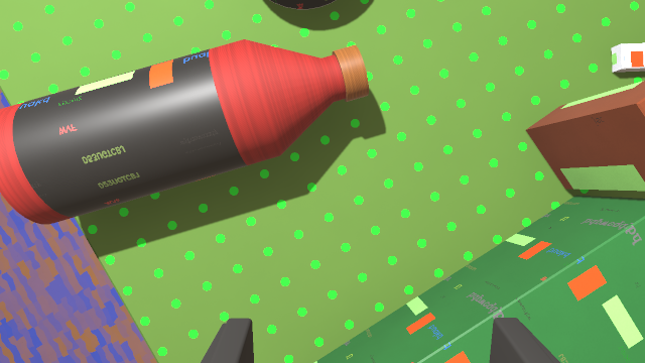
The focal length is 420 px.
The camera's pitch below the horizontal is 88 degrees.
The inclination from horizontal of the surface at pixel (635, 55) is 0 degrees.
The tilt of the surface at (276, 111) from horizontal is 39 degrees.
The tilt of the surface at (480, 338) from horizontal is 0 degrees.
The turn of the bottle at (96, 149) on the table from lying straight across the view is 17 degrees.
